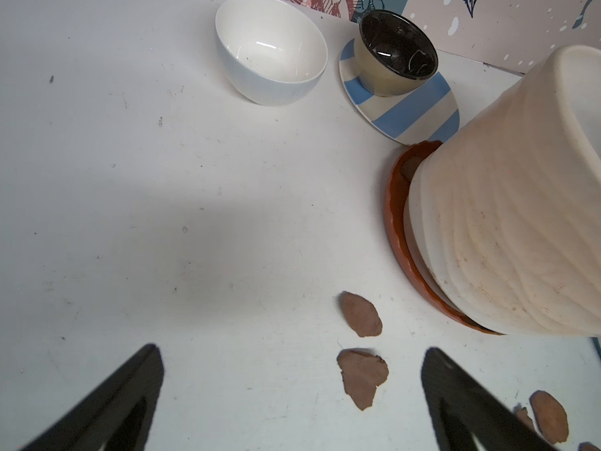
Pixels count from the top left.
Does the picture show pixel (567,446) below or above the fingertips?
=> In the picture, pixel (567,446) is below the fingertips.
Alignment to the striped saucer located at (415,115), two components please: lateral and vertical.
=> Just 176 mm to the right and 18 mm up.
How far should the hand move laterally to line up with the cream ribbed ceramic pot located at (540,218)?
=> Best guess: 161 mm to the right.
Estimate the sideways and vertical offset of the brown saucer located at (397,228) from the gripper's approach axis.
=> The in-plane displacement from the gripper axis to the brown saucer located at (397,228) amounts to 111 mm to the right and 65 mm down.
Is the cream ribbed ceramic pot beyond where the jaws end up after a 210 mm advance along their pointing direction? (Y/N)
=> N
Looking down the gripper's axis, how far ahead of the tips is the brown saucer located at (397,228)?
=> About 187 mm.
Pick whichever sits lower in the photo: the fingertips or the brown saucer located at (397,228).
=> In the photo, the fingertips appear lower than the brown saucer located at (397,228).
